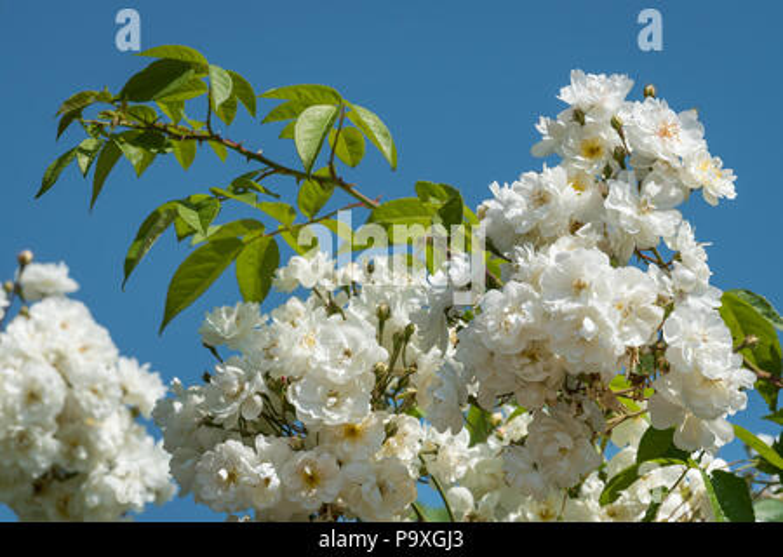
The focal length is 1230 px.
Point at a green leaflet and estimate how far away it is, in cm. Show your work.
Position in the image: (199, 275)
Edges: (160, 331), (232, 239)
Apparent size = √((232 - 160)² + (331 - 239)²) = 117 px
Actual size ≈ 5.3 cm
Distance from the camera = focal length · actual size / apparent size = 1230 · 5.3 / 117 = 55.7 cm
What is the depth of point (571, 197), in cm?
50.0
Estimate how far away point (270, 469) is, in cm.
50.9
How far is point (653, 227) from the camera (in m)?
0.49
